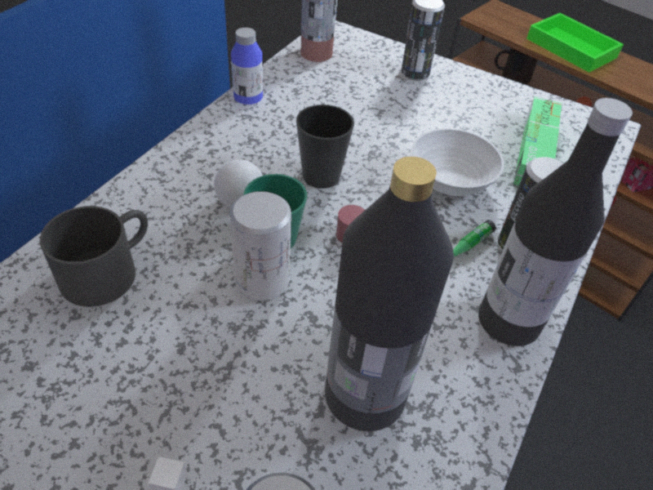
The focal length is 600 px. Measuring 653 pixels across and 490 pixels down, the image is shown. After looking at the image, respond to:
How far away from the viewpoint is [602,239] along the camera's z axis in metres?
1.931

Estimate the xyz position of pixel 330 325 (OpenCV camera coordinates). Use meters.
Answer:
(0.005, 0.094, 0.697)

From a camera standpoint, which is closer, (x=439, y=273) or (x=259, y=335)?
(x=439, y=273)

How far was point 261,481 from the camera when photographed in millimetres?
450

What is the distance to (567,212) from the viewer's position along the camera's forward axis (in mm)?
549

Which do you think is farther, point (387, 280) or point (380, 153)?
point (380, 153)

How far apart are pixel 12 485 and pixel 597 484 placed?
1450mm

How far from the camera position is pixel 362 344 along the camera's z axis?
1.649 ft

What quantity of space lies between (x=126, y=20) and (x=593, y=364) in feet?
5.114

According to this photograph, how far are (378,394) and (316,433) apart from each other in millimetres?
94

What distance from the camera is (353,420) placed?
60.1 centimetres

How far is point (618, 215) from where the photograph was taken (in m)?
1.811

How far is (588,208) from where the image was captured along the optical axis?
0.546 meters

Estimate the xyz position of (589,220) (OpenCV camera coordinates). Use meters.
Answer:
(0.243, -0.022, 0.553)

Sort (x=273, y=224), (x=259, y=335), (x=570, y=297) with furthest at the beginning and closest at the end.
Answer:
(x=570, y=297), (x=259, y=335), (x=273, y=224)

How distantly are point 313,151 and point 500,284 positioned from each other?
30.5 centimetres

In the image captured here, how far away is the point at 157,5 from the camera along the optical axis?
1154mm

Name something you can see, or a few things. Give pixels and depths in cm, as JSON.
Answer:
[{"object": "can", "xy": [260, 245], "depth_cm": 63.9}, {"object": "cup", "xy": [323, 151], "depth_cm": 79.5}, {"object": "mug", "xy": [89, 242], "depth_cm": 73.6}]
